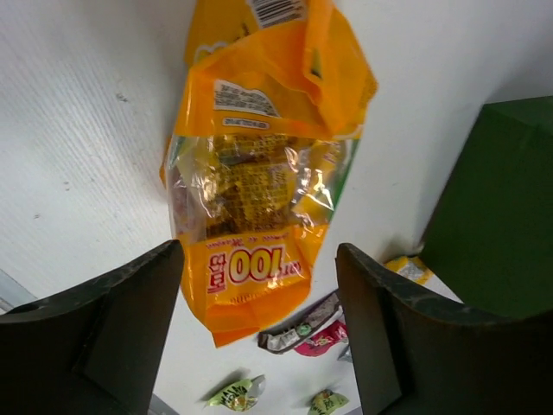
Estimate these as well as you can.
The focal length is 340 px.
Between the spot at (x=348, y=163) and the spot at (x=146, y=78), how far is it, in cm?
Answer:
13.1 centimetres
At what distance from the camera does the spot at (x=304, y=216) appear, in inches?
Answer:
7.4 inches
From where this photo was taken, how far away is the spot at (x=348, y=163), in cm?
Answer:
19.7 centimetres
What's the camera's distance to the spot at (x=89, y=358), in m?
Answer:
0.074 metres
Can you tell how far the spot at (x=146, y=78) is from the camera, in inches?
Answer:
8.0 inches
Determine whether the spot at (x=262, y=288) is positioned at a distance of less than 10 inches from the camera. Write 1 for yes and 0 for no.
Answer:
1
